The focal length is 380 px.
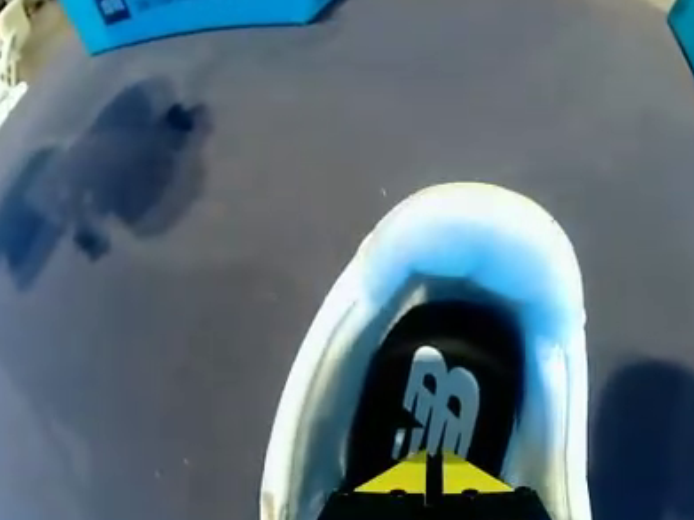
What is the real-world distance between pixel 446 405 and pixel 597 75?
0.314 m

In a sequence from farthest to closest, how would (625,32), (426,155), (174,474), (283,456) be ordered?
1. (625,32)
2. (426,155)
3. (174,474)
4. (283,456)

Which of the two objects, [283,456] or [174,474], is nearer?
[283,456]

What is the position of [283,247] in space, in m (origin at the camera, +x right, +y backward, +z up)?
(-0.036, -0.206, 0.007)

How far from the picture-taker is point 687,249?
17.4 centimetres

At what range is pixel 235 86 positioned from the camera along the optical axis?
0.898ft

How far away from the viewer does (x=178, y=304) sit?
0.660 ft

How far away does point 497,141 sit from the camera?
22.0 cm

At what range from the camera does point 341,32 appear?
0.289 metres

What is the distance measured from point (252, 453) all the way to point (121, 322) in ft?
0.388

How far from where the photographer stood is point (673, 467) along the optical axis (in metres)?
0.123

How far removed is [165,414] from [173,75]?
11.54 inches

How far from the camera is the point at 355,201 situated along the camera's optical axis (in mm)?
211

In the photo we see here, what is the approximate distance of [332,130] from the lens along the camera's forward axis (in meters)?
0.237

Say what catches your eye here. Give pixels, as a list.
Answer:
- white logo (437,387)

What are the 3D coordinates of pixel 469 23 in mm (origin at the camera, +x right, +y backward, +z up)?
(95, -284, 223)

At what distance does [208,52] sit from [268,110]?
137 mm

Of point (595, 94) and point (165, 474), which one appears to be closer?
point (165, 474)
